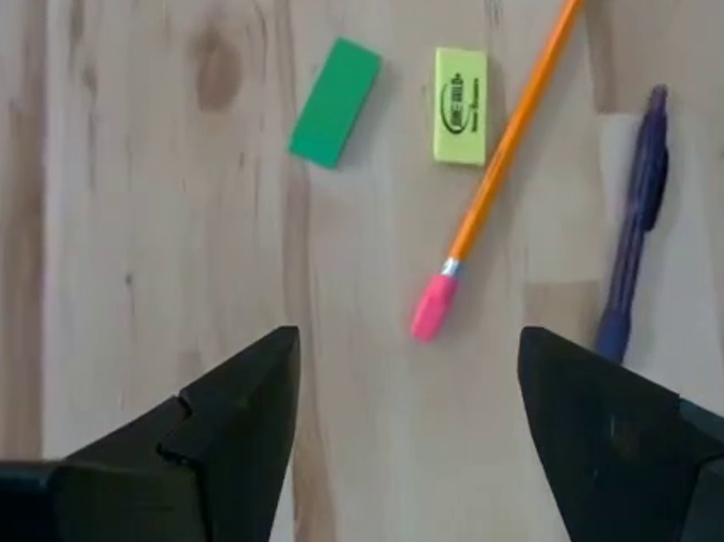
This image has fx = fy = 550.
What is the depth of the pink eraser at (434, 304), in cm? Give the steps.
Actual size ~ 2.7 cm
Edges: (419, 340), (447, 274)
Size in pixels = sqrt((447 - 419)**2 + (340 - 274)**2) = 72 px
Depth = focal length * actual size / size in pixels = 550 * 2.7 / 72 = 20.6 cm
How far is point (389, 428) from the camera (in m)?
0.209
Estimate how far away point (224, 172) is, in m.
0.214
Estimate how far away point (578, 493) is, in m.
0.084
